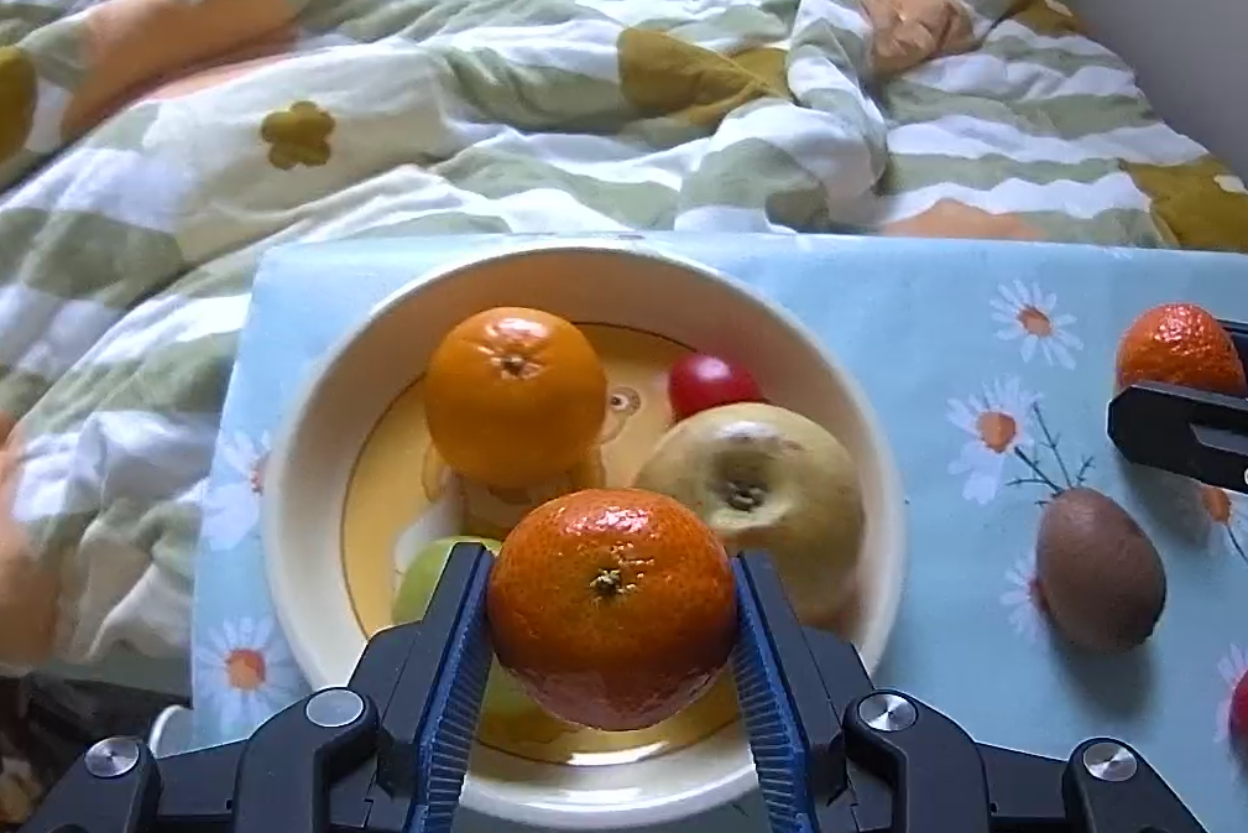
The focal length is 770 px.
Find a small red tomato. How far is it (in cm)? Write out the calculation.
Position in the image: (696, 383)
Opposite edges: (667, 390), (747, 372)
Span in pixels = √((747 - 667)² + (390 - 372)²) = 82 px
Physical span ≈ 2.9 cm
Distance from the camera = focal length × physical span / span in pixels = 770 × 2.9 / 82 = 27.2 cm
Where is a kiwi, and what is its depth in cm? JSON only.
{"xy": [1102, 578], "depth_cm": 22.3}
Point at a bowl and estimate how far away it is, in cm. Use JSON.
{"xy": [346, 472], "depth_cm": 24.9}
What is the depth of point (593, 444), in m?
0.244
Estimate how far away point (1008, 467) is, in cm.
28.4
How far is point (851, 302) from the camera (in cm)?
33.0
